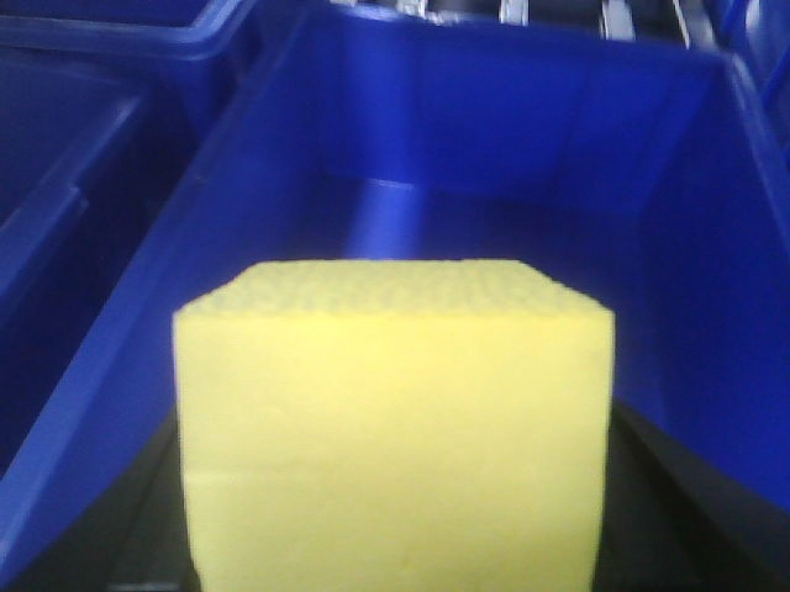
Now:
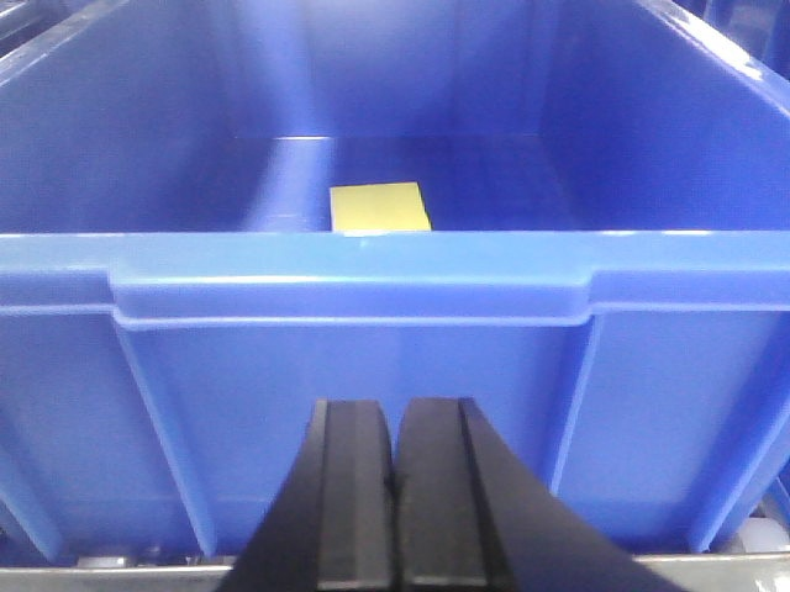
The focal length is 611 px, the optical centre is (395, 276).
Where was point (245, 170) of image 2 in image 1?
[333, 225]
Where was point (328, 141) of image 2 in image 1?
[416, 192]
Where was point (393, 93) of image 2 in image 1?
[493, 159]
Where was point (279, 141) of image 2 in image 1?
[369, 184]
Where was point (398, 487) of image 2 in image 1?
out of view
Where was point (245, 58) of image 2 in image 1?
[347, 107]
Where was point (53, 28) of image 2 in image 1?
[174, 199]
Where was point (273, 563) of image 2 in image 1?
on the gripper
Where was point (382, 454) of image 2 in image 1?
out of view
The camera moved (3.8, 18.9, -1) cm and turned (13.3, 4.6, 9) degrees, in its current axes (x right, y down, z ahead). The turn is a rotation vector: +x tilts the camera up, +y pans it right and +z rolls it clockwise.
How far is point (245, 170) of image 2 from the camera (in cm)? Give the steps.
Match in image 1: (333, 225)
Lens distortion: small
With the camera's turn undone = (333, 225) rotated by (-13.3, -4.6, -9) degrees = (286, 382)
Disparity in y = 382 − 170 = 212 px
Pixels from centre = 382 − 276 = 106 px
Depth = (focal length × move down − pixels from centre × move ahead) / disparity = (611 × 18.9 − 106 × (-1)) / 212 = (11547.9 − (-106)) / 212 = 11653.9 / 212 = 55.0 cm
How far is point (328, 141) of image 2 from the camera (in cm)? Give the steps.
Match in image 1: (416, 192)
Lens distortion: small
With the camera's turn undone = (416, 192) rotated by (-13.3, -4.6, -9) degrees = (365, 336)
Disparity in y = 336 − 141 = 195 px
Pixels from centre = 336 − 276 = 60 px
Depth = (focal length × move down − pixels from centre × move ahead) / disparity = (611 × 18.9 − 60 × (-1)) / 195 = (11547.9 − (-60)) / 195 = 11607.9 / 195 = 59.5 cm
